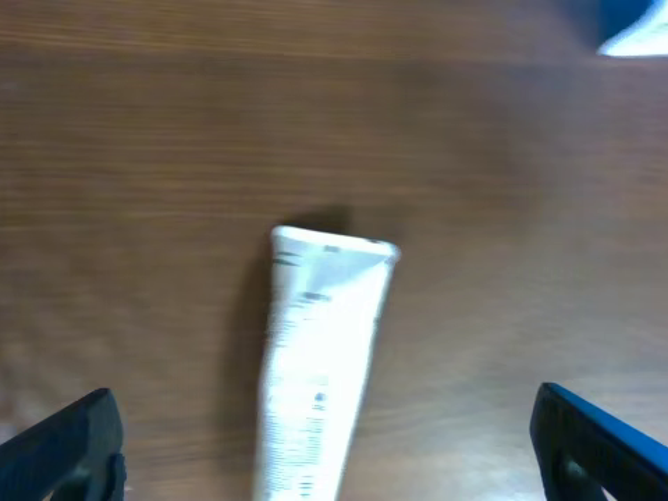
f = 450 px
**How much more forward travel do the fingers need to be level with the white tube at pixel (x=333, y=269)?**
The white tube at pixel (x=333, y=269): 172 millimeters.

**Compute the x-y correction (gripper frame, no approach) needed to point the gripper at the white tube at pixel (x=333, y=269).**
Shift 3 millimeters right and 58 millimeters down.

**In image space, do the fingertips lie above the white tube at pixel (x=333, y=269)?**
No.

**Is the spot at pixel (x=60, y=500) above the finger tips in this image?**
No.

